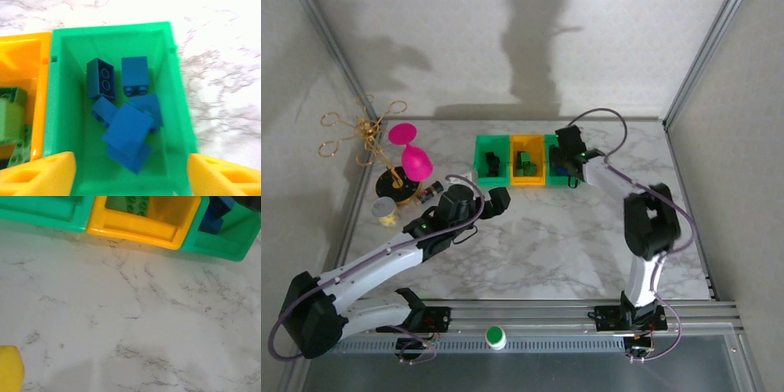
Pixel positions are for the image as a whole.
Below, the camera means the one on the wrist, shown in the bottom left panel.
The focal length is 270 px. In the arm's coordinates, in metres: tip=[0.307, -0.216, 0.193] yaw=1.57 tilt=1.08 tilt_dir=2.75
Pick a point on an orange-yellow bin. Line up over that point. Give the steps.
Orange-yellow bin: pixel (145, 232)
Where the gripper would land: (35, 384)
Offset right in the image ≈ 0.076 m
Offset up in the image ≈ 0.161 m
Image right, in the arm's axes = (cos(yaw), sin(yaw)) = (cos(1.57), sin(1.57)) = (0.001, 1.000)
Image up, in the arm's axes = (-sin(yaw), cos(yaw)) = (-1.000, 0.001)
Move = offset right × image right + offset up × image up = 0.076 × (0.001, 1.000) + 0.161 × (-1.000, 0.001) = (-0.161, 0.076) m
Target = tip + move = (0.307, -0.216) + (-0.161, 0.076) = (0.146, -0.140) m
Length of the move = √((-0.161)² + 0.076²) = 0.178 m
Lined up before the move (within 0.02 m)? 0.178 ≥ 0.02, so no
